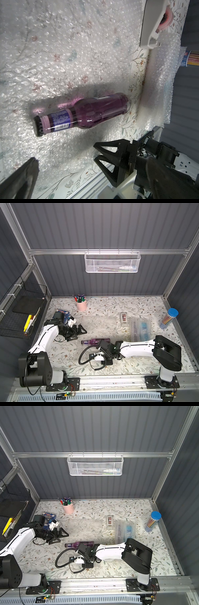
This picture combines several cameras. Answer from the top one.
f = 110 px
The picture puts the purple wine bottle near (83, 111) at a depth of 18.8cm.
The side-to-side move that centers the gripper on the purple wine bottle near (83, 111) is 1.3cm to the left.
